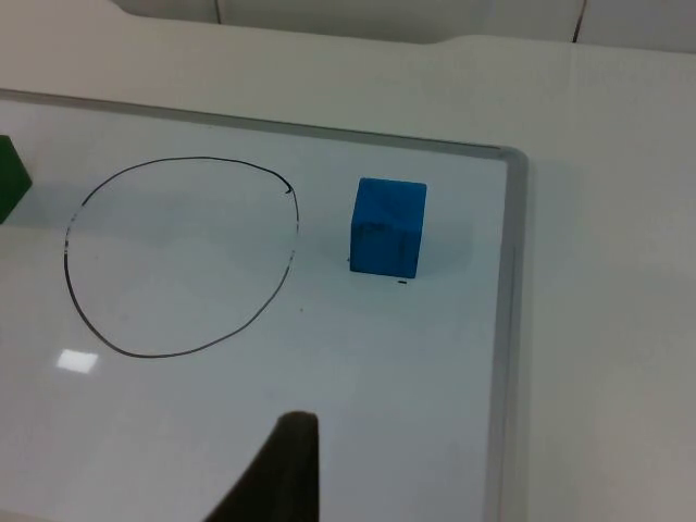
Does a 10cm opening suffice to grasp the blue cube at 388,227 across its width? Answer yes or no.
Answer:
Yes
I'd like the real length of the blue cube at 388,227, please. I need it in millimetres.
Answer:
Maybe 68mm.
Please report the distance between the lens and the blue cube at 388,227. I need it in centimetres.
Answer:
I'd say 44.7cm.
